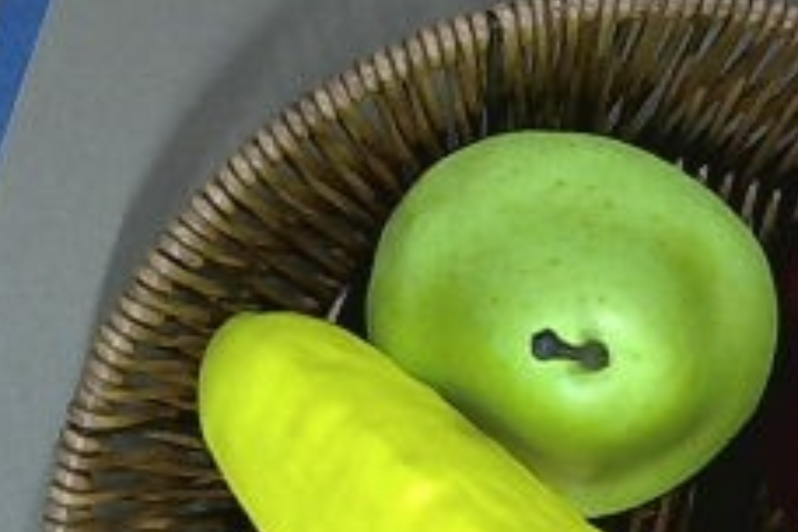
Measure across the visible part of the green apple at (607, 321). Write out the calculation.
Physical size ≈ 7.2 cm
Edges: (423, 172), (739, 427)
Size in pixels = √((739 − 423)² + (427 − 172)²) = 406 px
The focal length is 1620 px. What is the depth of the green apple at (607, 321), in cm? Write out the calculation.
Distance from the camera = focal length × physical size ÷ size in pixels = 1620 × 7.2 ÷ 406 = 28.7 cm
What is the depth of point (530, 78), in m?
0.310
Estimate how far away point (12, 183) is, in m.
0.336
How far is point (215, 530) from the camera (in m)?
0.331
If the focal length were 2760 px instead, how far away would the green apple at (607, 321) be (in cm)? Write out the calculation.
Distance from the camera = focal length × physical size ÷ size in pixels = 2760 × 7.2 ÷ 406 = 48.9 cm
